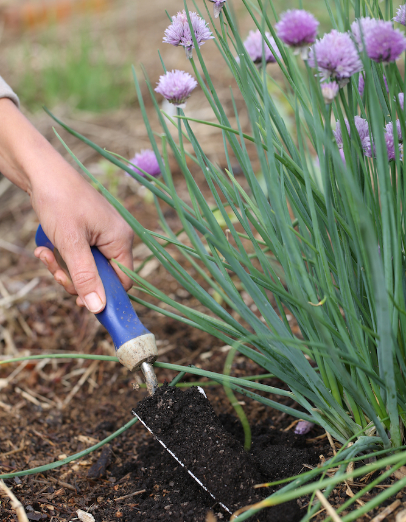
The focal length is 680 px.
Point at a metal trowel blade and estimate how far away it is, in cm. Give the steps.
Location: (180, 460)
Opposite edges: (133, 409), (230, 514)
Span in pixels = √((230 - 133)² + (514 - 409)²) = 143 px
True span ≈ 11.4 cm
Distance from the camera = focal length × true span / span in pixels = 680 × 11.4 / 143 = 54.2 cm
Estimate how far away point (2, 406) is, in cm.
78.2
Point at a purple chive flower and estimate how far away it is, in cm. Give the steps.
Location: (335, 57)
Opposite edges: (321, 39), (350, 76)
Span in pixels = √((350 - 321)² + (76 - 39)²) = 47 px
True span ≈ 3.2 cm
Distance from the camera = focal length × true span / span in pixels = 680 × 3.2 / 47 = 46.3 cm
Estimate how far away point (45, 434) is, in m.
0.725
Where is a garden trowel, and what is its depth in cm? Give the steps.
Location: (125, 334)
Opposite edges: (40, 225), (230, 512)
Span in pixels = √((230 - 40)² + (512 - 225)²) = 344 px
True span ≈ 30.3 cm
Distance from the camera = focal length × true span / span in pixels = 680 × 30.3 / 344 = 59.9 cm
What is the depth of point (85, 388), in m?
0.818
